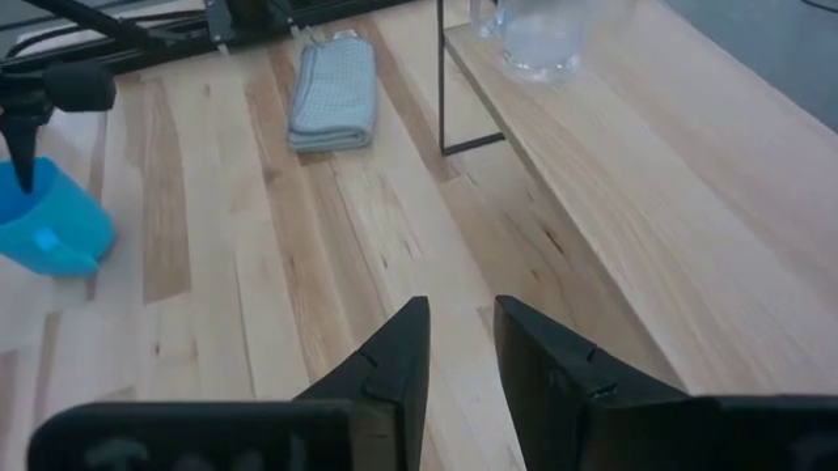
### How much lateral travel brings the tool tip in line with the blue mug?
Left by 33.5 cm

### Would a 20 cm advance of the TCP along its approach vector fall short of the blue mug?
Yep

